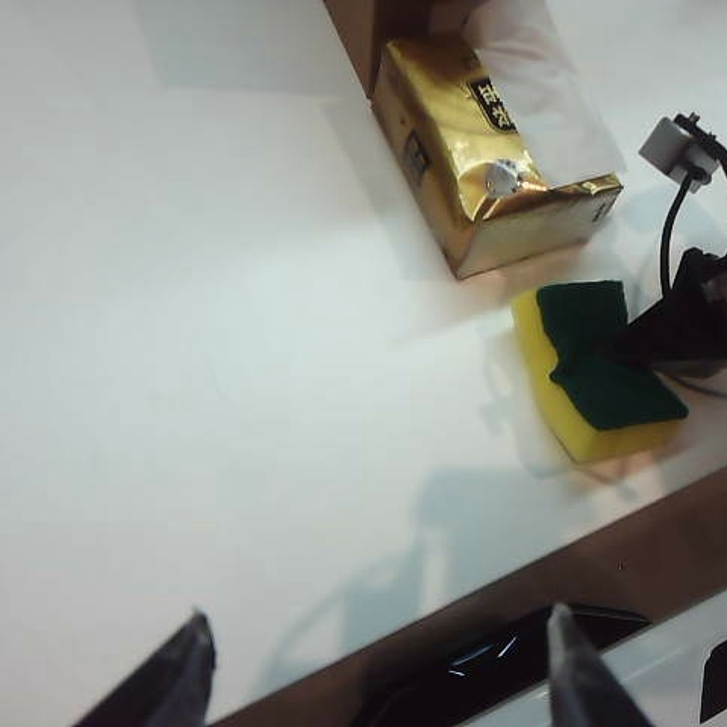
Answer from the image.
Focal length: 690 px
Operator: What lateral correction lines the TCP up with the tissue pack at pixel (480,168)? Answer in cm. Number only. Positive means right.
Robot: +2.4
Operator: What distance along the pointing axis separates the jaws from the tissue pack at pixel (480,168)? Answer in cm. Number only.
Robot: 31.9
